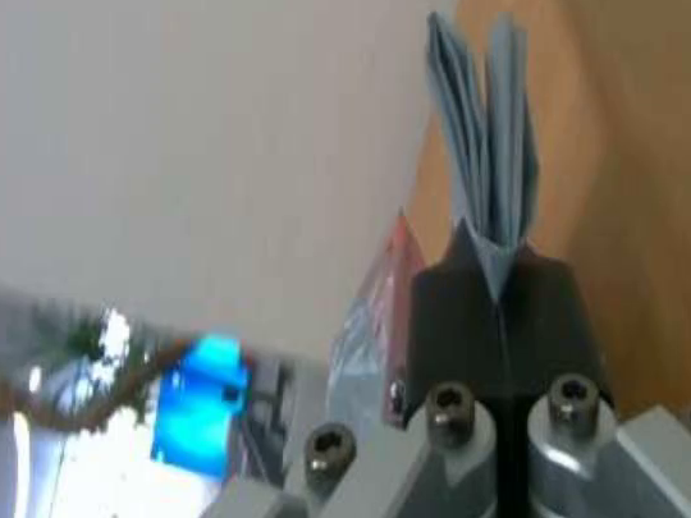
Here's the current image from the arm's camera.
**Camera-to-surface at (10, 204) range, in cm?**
58.8 centimetres

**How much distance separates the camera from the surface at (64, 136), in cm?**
54.8 centimetres

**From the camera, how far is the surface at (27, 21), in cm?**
49.8 centimetres

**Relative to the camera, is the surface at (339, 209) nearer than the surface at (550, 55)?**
no

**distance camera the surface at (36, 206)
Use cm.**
58.8 centimetres

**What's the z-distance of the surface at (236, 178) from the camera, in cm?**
55.5 centimetres

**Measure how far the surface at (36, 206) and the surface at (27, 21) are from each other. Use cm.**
13.7 centimetres

